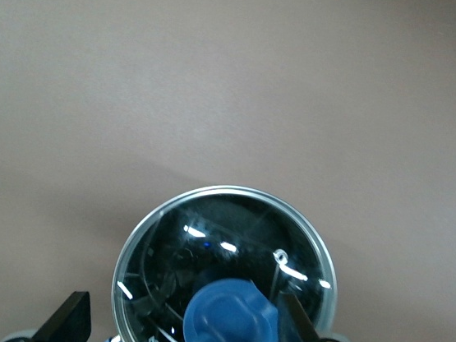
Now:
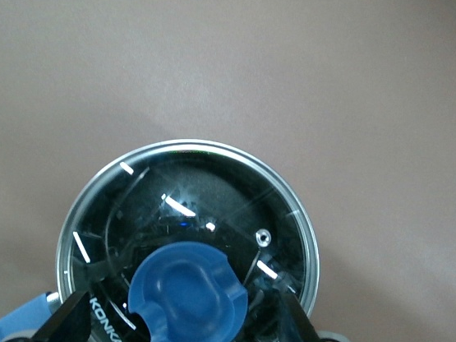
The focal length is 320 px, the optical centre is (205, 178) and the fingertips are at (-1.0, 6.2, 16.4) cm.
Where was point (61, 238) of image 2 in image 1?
[113, 293]
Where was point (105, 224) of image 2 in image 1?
[140, 262]
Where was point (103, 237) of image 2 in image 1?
[140, 274]
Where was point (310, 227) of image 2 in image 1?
[319, 236]
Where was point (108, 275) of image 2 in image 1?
[155, 309]
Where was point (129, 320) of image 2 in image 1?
out of view
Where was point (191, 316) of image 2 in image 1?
[236, 338]
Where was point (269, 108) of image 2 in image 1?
[260, 131]
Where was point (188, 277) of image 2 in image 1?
[227, 307]
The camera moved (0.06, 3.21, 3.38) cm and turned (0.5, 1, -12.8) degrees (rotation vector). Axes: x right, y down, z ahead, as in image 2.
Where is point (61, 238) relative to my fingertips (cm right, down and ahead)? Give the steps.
Same point in image 1: (113, 293)
Lens distortion: small
Without the rotation = (113, 293) rotated by (-0.5, -1, 12.8) degrees = (83, 273)
Parallax in y = 273 − 238 = 35 px
Pixels from centre = 273 − 178 = 95 px
Depth = (focal length × move down − pixels from centre × move ahead) / parallax = (320 × 3.21 − 95 × 3.38) / 35 = (1027.2 − 321.1) / 35 = 706.1 / 35 = 20.2 cm
Right of the camera = (x − centre x) × depth / focal length = (61 − 205) × 20.2 / 320 = -9.1 cm
Down from the camera = (y − centre y) × depth / focal length = (238 − 178) × 20.2 / 320 = 3.8 cm
Offset = (right, down, depth) − fingertips = (-9.1, 3.8, 20.2) − (-1.0, 6.2, 16.4) = (-8.1, -2.4, 3.8) cm
Between the fingers? no
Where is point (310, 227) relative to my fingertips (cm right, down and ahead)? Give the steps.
Same point in image 1: (319, 236)
Lens distortion: small
Without the rotation = (319, 236) rotated by (-0.5, -1, 12.8) degrees = (297, 262)
Parallax in y = 262 − 227 = 35 px
Pixels from centre = 262 − 178 = 84 px
Depth = (focal length × move down − pixels from centre × move ahead) / parallax = (320 × 3.21 − 84 × 3.38) / 35 = (1027.2 − 283.92) / 35 = 743.28 / 35 = 21.2 cm
Right of the camera = (x − centre x) × depth / focal length = (310 − 205) × 21.2 / 320 = 7.0 cm
Down from the camera = (y − centre y) × depth / focal length = (227 − 178) × 21.2 / 320 = 3.2 cm
Offset = (right, down, depth) − fingertips = (7.0, 3.2, 21.2) − (-1.0, 6.2, 16.4) = (8.0, -3.0, 4.8) cm
Between the fingers? no
